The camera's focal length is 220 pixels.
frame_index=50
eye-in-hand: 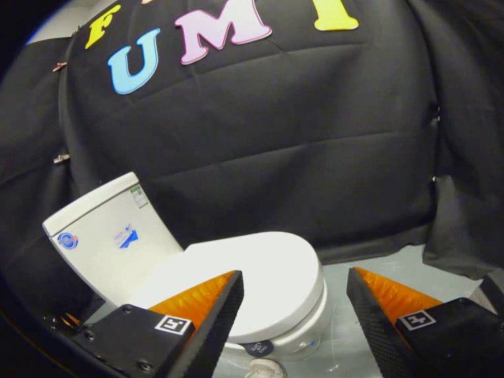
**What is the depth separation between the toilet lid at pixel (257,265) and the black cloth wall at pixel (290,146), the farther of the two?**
32.3cm

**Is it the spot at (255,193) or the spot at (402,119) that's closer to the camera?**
the spot at (402,119)

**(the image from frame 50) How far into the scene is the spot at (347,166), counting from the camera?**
68.3cm

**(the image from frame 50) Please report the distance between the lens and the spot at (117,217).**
49.8cm

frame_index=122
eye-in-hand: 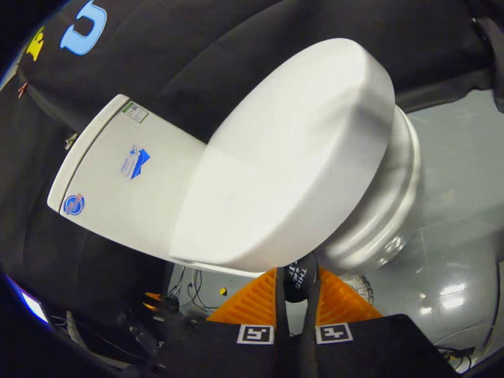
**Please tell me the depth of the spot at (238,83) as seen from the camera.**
63.3cm

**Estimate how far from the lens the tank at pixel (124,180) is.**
42.1cm

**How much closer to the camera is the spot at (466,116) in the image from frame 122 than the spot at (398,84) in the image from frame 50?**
22.2cm

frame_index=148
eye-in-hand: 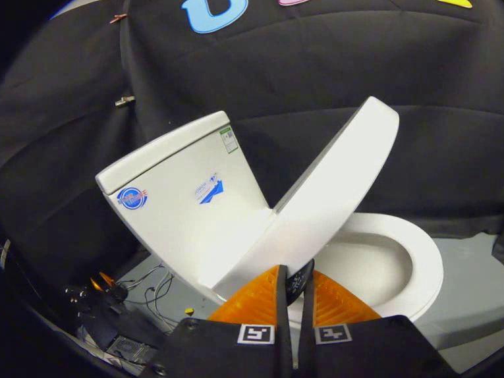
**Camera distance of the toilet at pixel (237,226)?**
55.8cm

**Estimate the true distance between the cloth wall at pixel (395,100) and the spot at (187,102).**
89.8cm

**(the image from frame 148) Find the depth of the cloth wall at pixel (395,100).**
48.1cm

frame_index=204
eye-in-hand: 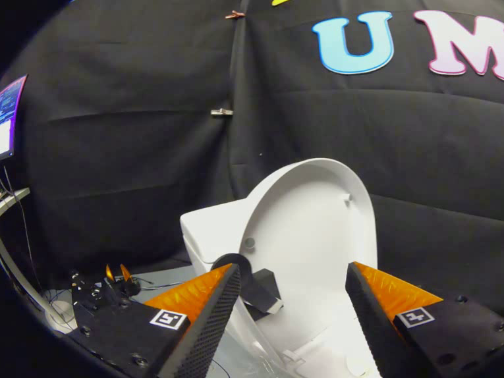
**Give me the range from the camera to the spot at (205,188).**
119.6cm

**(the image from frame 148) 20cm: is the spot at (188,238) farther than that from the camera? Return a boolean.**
true

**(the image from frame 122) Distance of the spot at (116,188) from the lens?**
40.1cm

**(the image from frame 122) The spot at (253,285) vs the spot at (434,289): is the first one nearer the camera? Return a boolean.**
true

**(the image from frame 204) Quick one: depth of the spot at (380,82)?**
54.0cm

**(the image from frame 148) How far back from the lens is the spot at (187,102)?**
95.6cm

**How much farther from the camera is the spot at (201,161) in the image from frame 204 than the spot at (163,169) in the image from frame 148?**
71.4cm

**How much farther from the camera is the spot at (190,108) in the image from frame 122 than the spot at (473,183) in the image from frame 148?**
34.5cm

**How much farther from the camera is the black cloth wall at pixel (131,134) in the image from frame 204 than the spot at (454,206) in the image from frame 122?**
56.0cm

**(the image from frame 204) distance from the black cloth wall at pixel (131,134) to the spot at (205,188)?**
53.3cm

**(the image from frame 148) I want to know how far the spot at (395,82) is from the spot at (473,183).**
48.1cm

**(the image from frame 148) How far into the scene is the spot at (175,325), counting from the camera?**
77.1cm

